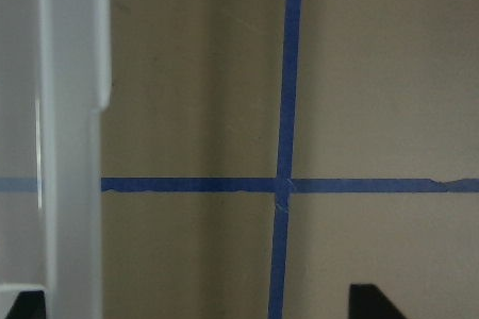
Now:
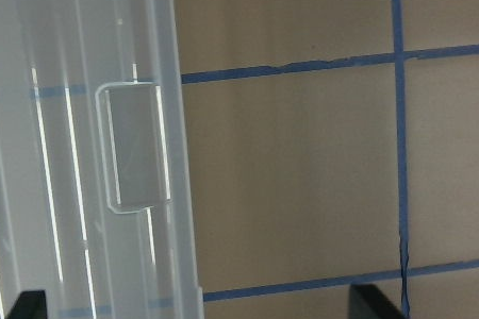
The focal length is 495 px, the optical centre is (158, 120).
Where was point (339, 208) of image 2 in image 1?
out of view
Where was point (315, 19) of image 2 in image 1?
out of view
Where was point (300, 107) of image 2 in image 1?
[464, 243]
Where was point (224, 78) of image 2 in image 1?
[363, 190]
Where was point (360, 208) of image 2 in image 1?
out of view
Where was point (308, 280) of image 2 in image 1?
out of view
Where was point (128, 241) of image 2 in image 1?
out of view
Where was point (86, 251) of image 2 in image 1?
out of view
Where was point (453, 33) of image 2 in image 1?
out of view
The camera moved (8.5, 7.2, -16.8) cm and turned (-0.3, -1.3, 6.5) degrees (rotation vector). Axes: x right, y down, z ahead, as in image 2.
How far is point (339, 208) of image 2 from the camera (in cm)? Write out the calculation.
Match in image 1: out of view, so can't triangulate
Estimated depth ≈ 53.0 cm
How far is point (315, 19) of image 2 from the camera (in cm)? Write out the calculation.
Match in image 1: out of view, so can't triangulate
Estimated depth ≈ 49.8 cm
